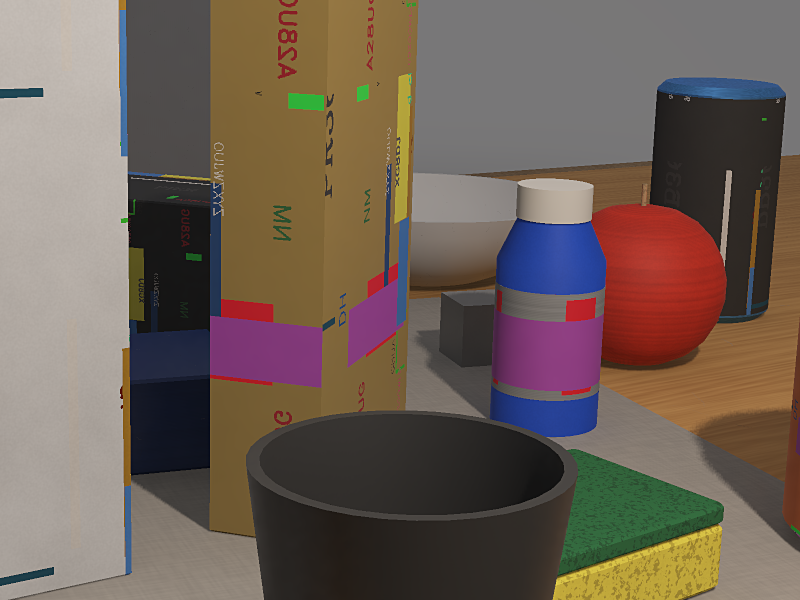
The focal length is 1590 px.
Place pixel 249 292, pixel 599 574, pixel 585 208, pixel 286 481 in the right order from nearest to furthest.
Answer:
pixel 286 481 < pixel 599 574 < pixel 249 292 < pixel 585 208

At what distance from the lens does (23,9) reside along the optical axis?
0.428 m

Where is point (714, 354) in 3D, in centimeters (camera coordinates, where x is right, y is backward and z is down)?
(15.2, -76.6, 2.6)

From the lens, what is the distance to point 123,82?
0.449 meters

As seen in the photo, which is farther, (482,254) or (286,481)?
(482,254)

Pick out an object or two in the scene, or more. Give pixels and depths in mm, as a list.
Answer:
- block (467,327): 719 mm
- bottle (549,312): 615 mm

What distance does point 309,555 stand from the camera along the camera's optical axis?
32.3 cm

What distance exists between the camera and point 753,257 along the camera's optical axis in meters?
0.819

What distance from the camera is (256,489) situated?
1.096ft

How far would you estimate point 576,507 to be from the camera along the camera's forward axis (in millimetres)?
473

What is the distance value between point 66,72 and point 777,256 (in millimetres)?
655

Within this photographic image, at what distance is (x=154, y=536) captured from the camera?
1.689ft

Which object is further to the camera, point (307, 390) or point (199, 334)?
point (199, 334)

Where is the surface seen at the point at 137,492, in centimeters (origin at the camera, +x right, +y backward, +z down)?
(-9.2, -55.4, 6.7)

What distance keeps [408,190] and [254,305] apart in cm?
9.3

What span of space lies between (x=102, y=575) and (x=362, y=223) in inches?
5.49

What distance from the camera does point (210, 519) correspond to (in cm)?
51.9

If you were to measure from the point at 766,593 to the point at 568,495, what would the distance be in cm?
17.5
